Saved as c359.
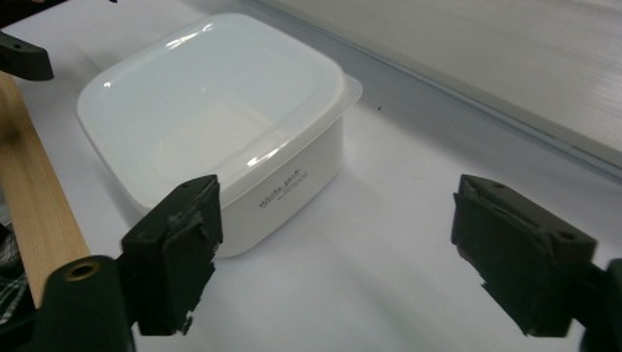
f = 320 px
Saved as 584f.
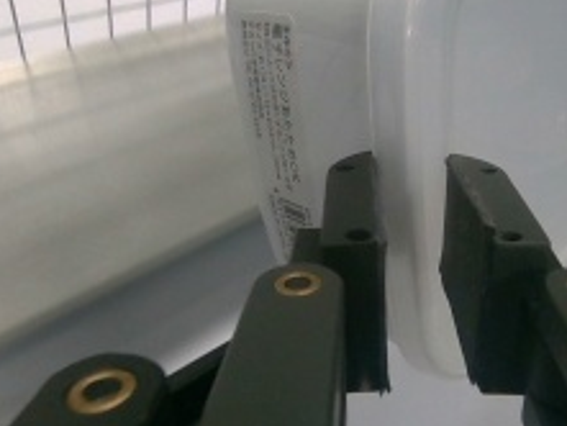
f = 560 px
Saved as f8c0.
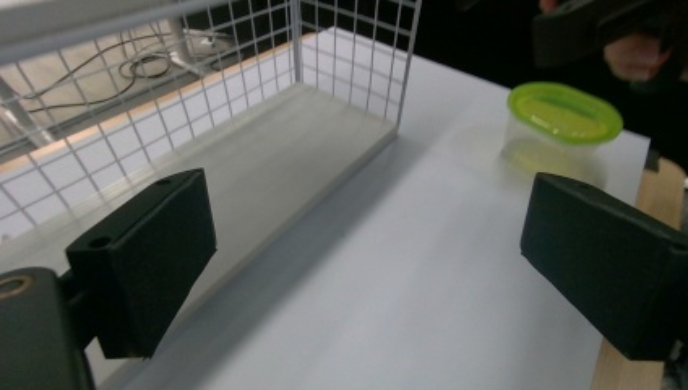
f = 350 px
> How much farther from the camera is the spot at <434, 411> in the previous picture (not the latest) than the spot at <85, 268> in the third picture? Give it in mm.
192 millimetres
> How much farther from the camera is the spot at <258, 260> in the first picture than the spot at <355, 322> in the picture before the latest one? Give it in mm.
88 millimetres
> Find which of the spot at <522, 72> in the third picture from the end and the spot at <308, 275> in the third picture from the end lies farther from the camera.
The spot at <522, 72> in the third picture from the end
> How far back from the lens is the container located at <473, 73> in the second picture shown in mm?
About 138 millimetres
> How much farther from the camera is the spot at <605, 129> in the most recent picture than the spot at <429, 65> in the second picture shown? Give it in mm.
218 millimetres
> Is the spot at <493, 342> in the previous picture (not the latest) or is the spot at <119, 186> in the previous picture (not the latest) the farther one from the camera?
The spot at <119, 186> in the previous picture (not the latest)
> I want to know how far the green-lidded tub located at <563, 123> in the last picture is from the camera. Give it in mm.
About 339 millimetres
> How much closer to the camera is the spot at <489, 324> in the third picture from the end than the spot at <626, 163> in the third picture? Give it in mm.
262 millimetres
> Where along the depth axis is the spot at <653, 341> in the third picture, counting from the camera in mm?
About 66 millimetres
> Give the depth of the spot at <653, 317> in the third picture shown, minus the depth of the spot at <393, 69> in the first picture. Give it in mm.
-180 millimetres
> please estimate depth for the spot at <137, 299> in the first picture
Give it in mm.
About 64 millimetres
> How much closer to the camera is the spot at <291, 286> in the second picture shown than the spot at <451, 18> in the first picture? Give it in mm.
169 millimetres
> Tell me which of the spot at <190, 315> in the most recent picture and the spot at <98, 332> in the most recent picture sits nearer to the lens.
The spot at <98, 332> in the most recent picture
